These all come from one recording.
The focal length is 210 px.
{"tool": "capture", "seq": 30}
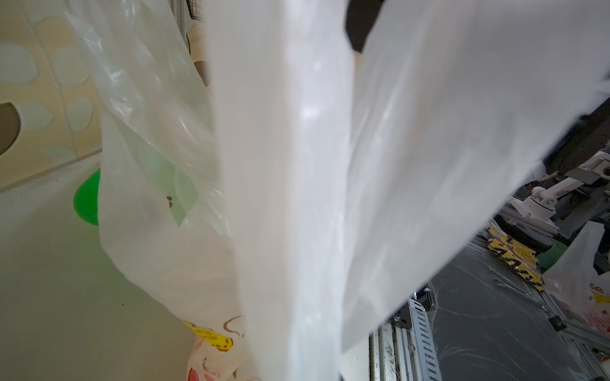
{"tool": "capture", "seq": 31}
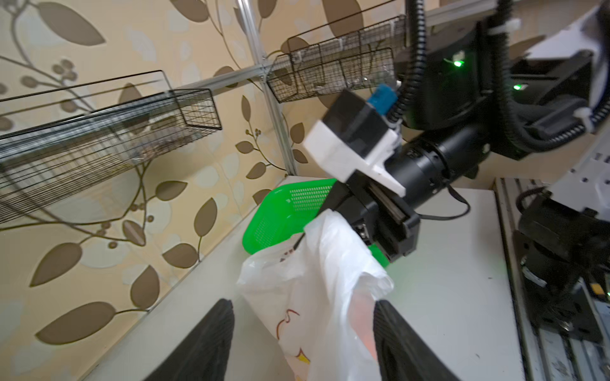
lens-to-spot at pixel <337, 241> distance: 166 mm
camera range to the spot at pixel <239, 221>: 774 mm
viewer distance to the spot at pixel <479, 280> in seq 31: 397 mm
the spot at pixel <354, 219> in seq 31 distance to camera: 186 mm
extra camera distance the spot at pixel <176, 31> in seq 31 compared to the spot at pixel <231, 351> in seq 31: 149 mm
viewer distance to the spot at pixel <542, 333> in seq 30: 513 mm
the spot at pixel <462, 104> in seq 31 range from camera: 177 mm
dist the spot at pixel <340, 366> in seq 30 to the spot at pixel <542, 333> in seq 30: 552 mm
